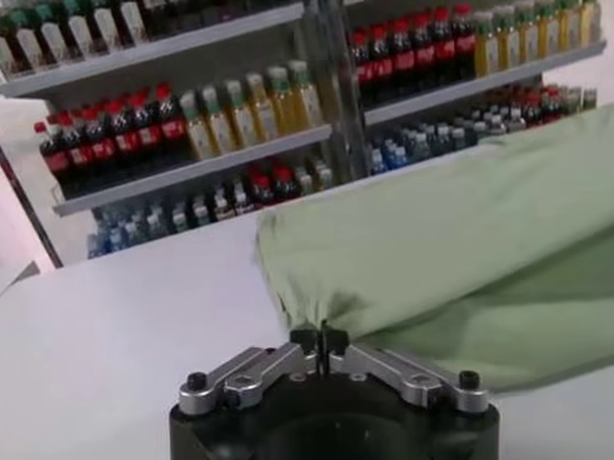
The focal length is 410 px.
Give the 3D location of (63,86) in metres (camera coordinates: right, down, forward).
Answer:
(-0.814, -0.477, 1.343)

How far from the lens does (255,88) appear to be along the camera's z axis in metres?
1.243

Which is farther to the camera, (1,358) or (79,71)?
(79,71)

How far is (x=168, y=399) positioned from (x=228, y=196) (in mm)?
1173

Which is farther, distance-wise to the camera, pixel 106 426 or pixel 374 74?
pixel 374 74

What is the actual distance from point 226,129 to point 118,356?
1015mm

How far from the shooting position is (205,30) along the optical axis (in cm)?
113.2

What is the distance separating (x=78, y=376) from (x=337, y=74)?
1.051 metres

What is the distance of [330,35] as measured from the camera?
1127mm

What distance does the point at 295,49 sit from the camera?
4.794 feet

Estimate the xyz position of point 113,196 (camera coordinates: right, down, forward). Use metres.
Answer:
(-0.582, -0.099, 1.214)

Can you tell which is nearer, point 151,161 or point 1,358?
point 1,358

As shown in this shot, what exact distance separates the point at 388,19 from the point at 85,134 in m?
1.100

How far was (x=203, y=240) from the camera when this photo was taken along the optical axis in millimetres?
501

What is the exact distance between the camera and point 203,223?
1340 mm

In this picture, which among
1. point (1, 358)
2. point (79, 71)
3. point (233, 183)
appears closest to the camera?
point (1, 358)

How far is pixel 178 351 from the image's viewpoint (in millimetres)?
316

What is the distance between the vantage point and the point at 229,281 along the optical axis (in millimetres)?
400

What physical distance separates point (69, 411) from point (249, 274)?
0.611 ft

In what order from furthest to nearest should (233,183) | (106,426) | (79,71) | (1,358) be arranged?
(233,183) → (79,71) → (1,358) → (106,426)

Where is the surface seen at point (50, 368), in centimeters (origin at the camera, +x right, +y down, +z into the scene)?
(-21.4, 11.5, 33.4)

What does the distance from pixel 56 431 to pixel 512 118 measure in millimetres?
1547

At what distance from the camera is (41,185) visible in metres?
1.208
